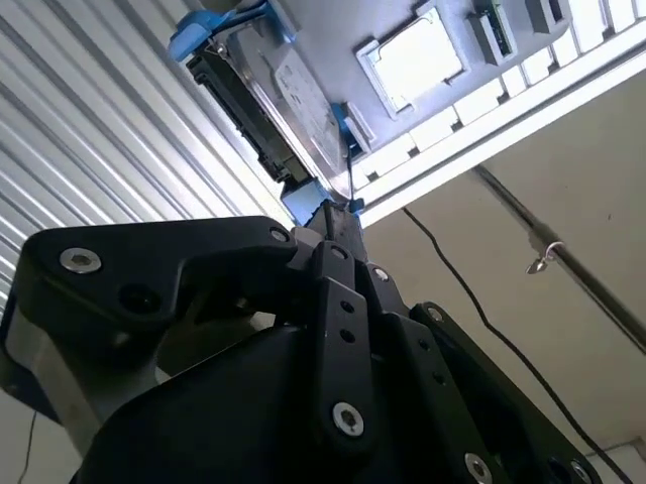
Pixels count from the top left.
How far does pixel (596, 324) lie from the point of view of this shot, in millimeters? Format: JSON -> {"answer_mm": 1508}
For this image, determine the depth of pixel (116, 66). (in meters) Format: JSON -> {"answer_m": 0.294}
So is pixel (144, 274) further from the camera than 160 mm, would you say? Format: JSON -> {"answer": false}
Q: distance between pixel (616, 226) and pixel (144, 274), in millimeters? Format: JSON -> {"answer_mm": 1577}
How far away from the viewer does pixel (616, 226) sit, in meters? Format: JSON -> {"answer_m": 1.296}
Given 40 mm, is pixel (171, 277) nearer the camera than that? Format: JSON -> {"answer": false}
